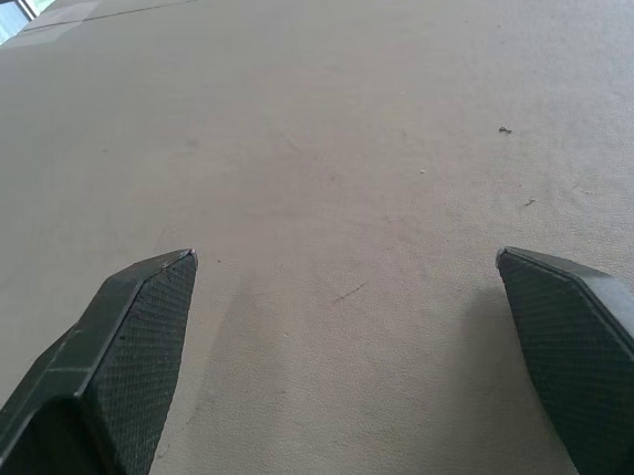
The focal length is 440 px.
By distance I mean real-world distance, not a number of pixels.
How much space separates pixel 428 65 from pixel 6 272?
17.5 centimetres

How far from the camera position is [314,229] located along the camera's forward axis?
13.1 centimetres

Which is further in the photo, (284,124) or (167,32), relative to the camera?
(167,32)

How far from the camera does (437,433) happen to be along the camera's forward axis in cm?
8.7

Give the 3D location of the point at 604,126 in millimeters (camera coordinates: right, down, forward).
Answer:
(88, -34, 134)

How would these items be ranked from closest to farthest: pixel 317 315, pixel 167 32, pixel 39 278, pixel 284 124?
pixel 317 315 → pixel 39 278 → pixel 284 124 → pixel 167 32

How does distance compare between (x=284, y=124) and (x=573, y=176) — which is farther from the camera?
(x=284, y=124)

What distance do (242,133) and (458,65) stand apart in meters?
0.09

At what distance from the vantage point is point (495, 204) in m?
0.12

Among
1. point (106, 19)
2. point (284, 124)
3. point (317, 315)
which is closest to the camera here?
point (317, 315)

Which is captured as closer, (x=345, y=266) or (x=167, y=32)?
(x=345, y=266)

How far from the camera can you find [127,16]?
31.7cm

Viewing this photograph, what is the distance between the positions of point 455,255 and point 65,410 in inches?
3.64

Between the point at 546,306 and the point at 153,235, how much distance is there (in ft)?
0.38

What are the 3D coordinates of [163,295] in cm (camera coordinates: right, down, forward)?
(-2.9, 1.1, 8.1)

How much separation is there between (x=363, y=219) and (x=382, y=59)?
93mm

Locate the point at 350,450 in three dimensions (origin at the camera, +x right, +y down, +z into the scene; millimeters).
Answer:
(7, 43, 88)

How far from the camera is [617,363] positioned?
63 mm

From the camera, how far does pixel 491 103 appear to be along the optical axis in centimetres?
15.3

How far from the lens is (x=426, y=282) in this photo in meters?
0.11

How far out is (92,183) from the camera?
0.17m

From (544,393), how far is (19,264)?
0.16m

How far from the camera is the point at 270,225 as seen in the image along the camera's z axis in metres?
0.14
